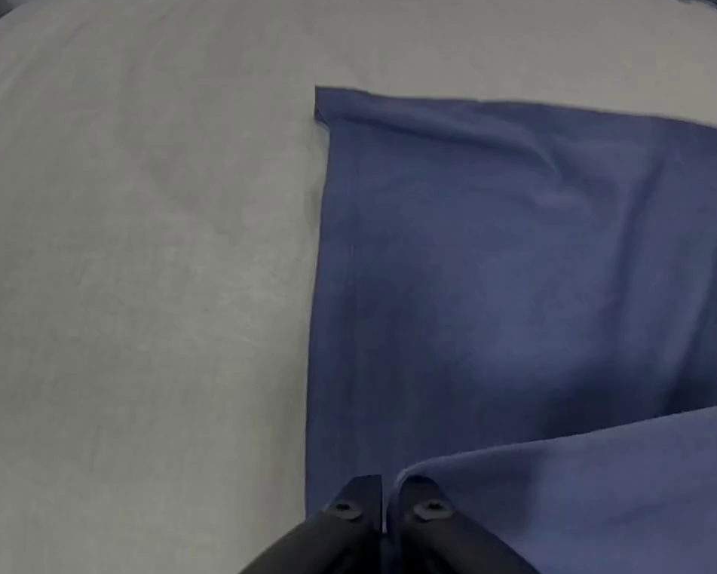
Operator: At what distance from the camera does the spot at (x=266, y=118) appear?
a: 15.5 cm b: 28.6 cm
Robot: b: 28.6 cm
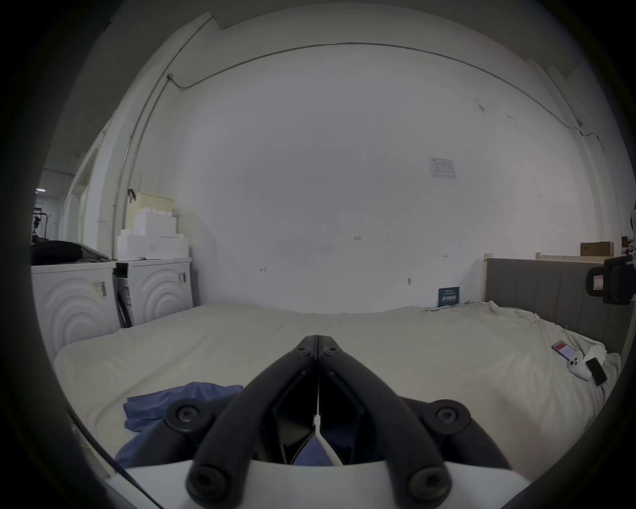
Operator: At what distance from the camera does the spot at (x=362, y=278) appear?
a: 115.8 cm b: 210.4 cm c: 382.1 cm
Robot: a: 115.8 cm
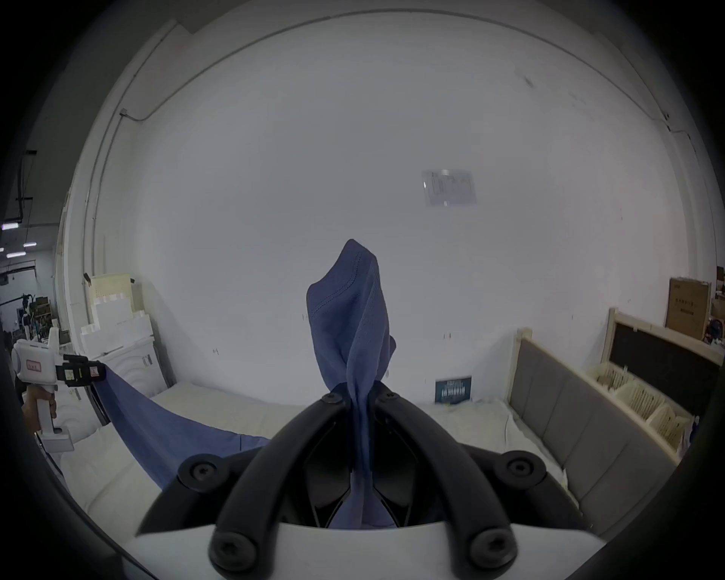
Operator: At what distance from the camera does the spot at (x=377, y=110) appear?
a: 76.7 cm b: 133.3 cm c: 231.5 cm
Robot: a: 76.7 cm
